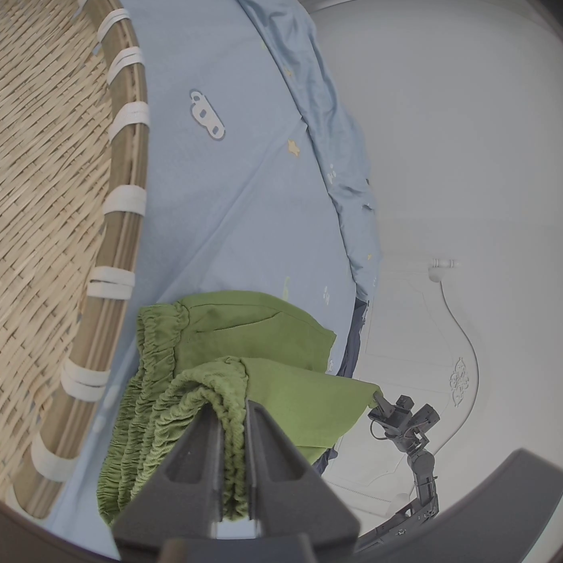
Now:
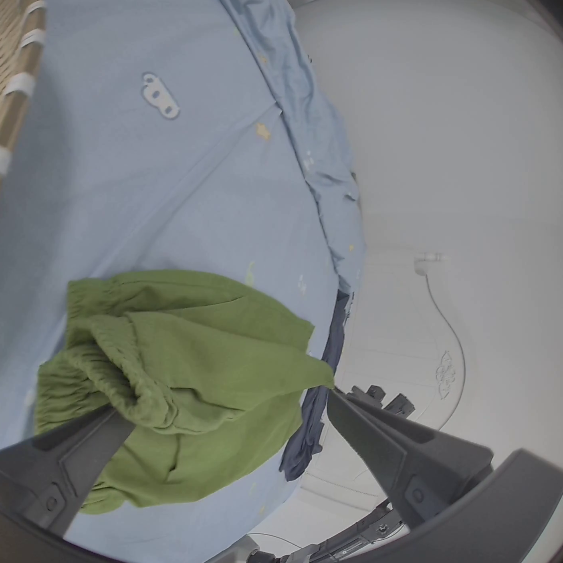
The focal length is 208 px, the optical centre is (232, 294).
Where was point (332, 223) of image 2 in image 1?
[352, 234]
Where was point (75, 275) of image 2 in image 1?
[144, 300]
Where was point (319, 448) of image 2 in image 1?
[334, 454]
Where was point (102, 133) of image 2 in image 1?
[161, 155]
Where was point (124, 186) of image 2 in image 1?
[184, 211]
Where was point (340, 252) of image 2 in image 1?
[358, 262]
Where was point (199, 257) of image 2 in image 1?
[246, 277]
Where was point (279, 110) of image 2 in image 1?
[305, 125]
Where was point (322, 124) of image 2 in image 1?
[344, 137]
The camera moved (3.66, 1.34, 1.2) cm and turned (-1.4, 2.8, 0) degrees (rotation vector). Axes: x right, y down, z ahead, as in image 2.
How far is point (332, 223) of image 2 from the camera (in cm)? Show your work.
Same point in image 1: (352, 234)
Lens distortion: too large to triangulate
Depth by eye ≈ 54.6 cm
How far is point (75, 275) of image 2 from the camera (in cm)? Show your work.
Same point in image 1: (144, 300)
Lens distortion: too large to triangulate
Depth by eye ≈ 11.4 cm
